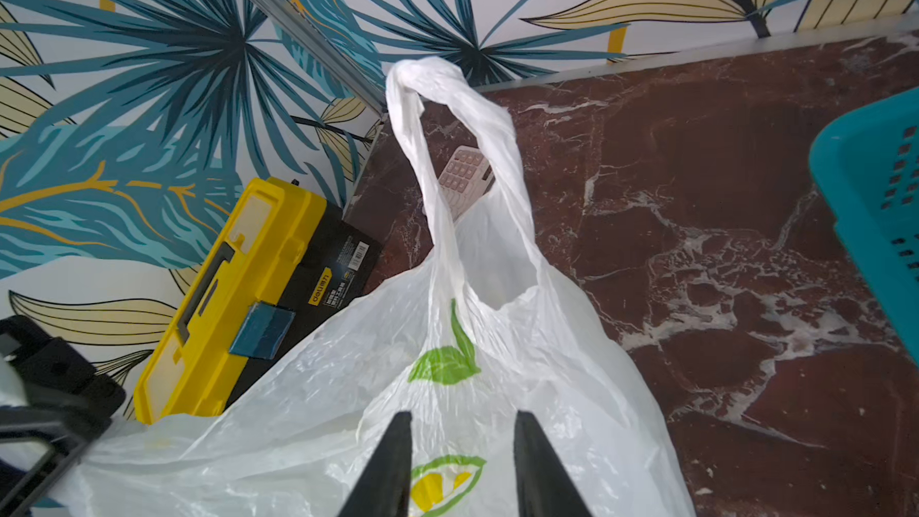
- If I wanted my jaws lined up with the teal basket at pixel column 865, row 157, how far would I slide sideways, in mm? Spell it out.
- Two hundred sixty millimetres to the right
- If I wanted my jaws lined up with the pink calculator, how far would I slide sideways, in mm? Spell it out.
- Five millimetres to the right
- Report the distance the teal basket lies ahead of the fingertips along the gripper's heading. Report lengths in mm. Spell it out.
- One hundred fifty-nine millimetres
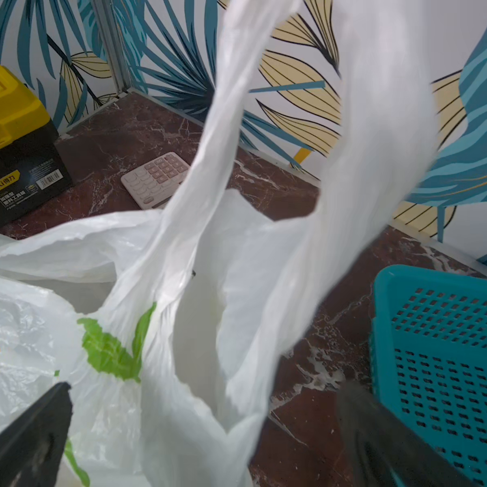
- If I wanted my jaws lined up with the teal basket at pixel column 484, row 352, how far would I slide sideways, in mm? Spell it out.
- Three hundred forty-one millimetres to the right
- Report the distance the teal basket lies ahead of the fingertips along the gripper's heading. Report lengths in mm. Spell it out.
- One hundred eighty-two millimetres
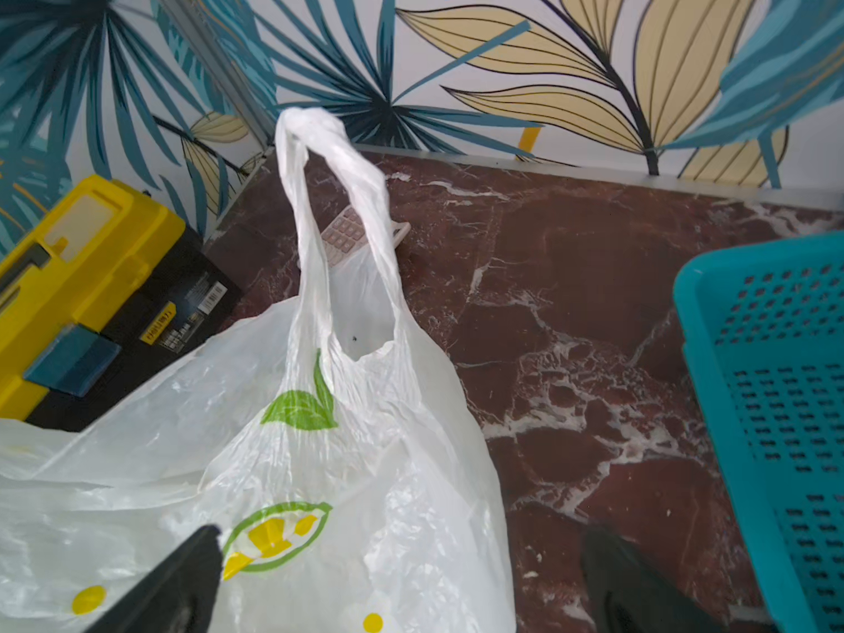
- If I wanted my jaws lined up with the teal basket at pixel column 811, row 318, how far would I slide sideways, in mm? Spell it out.
- Three hundred sixteen millimetres to the right
- Report the distance the teal basket lies ahead of the fingertips along the gripper's heading. Report lengths in mm. Spell it out.
- Two hundred two millimetres
